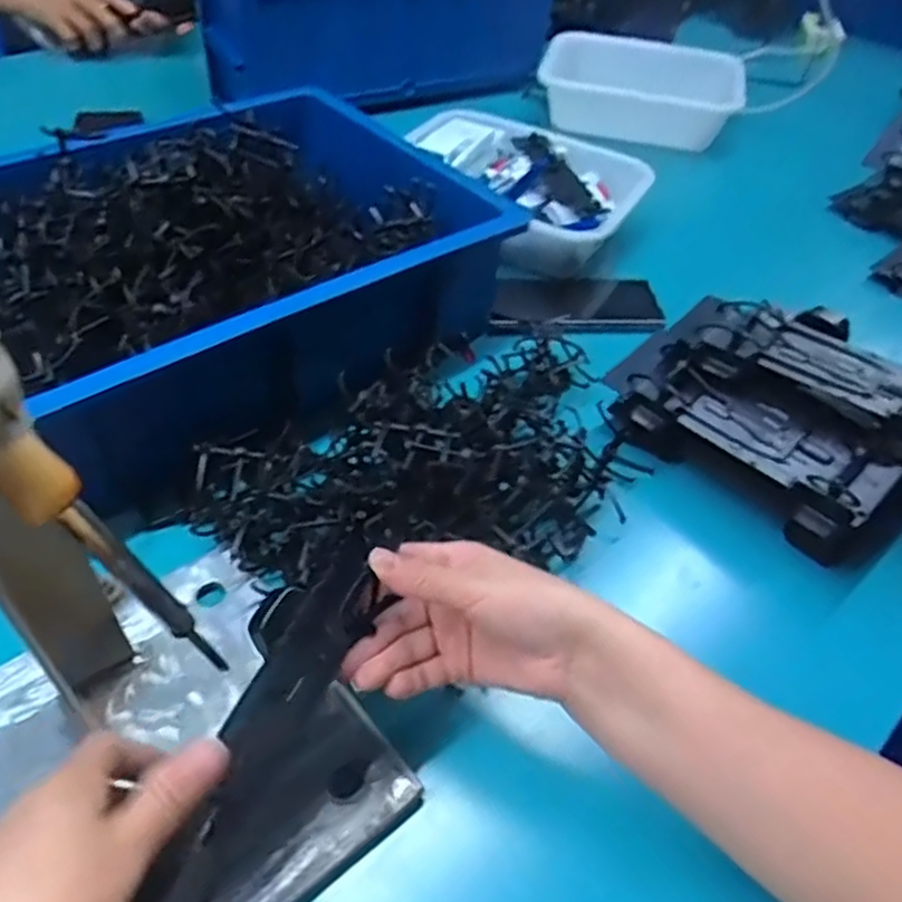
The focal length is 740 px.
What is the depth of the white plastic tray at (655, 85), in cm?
92.7
